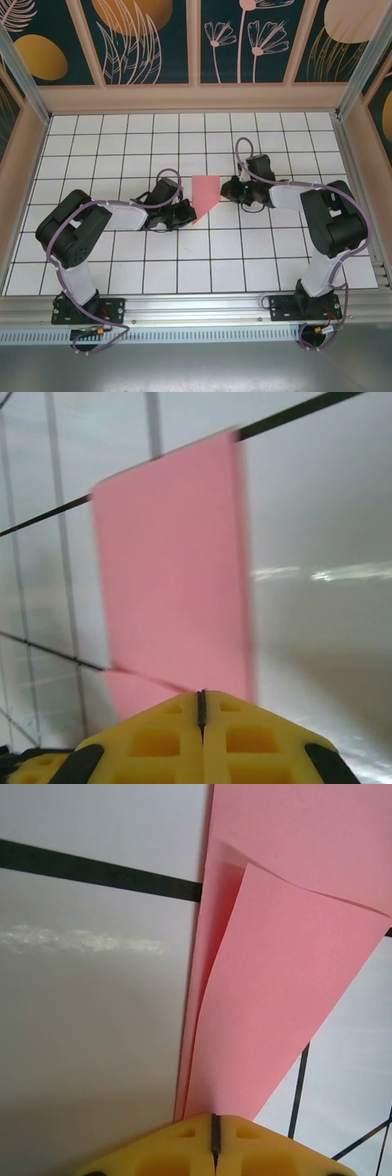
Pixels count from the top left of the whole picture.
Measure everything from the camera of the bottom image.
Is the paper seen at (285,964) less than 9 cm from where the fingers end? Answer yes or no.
yes
